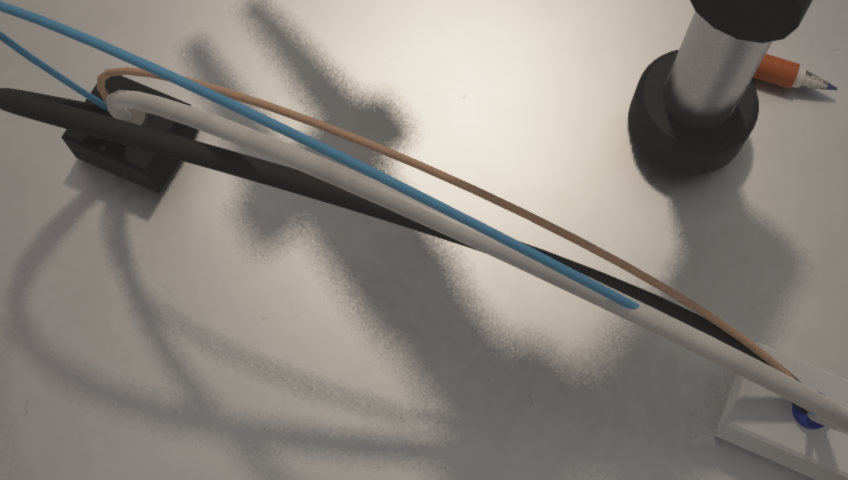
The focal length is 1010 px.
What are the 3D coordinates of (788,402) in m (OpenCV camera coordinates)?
(0.197, 0.088, 0.546)

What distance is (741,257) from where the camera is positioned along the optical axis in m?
0.61

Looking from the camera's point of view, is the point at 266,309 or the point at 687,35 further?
the point at 266,309

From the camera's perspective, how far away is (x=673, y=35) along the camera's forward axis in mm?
668

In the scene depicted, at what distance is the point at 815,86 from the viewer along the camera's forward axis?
642 mm

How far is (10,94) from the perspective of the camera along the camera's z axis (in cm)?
49.9

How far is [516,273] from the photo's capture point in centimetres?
60.7

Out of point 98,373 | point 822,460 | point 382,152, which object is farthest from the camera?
point 98,373

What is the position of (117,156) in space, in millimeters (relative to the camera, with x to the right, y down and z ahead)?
(-183, -50, 603)

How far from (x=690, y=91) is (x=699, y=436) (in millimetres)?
195

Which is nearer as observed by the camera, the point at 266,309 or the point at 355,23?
the point at 266,309

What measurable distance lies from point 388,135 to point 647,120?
161 mm

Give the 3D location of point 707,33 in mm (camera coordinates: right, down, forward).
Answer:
(148, -107, 526)

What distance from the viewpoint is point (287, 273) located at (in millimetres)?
608

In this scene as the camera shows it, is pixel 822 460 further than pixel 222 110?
No

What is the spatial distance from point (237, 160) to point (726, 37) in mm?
255

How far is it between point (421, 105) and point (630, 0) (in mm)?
161

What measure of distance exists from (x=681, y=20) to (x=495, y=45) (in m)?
0.12

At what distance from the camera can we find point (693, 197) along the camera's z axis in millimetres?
625

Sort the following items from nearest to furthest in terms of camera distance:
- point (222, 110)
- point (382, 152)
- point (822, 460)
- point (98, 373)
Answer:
point (382, 152) < point (822, 460) < point (98, 373) < point (222, 110)

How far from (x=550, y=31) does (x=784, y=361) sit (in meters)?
0.26

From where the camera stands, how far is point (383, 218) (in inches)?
18.90

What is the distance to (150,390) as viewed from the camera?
582mm
